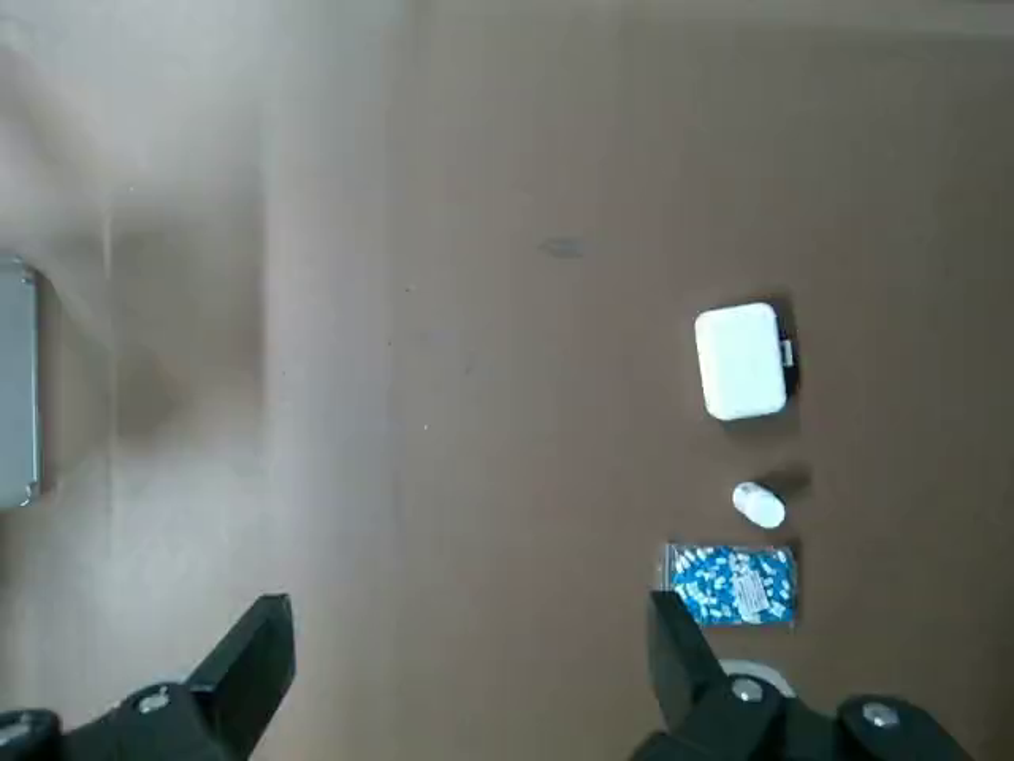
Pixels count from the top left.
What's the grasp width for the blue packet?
8.2 cm

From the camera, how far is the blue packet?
63.7 cm

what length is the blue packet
13.8 cm

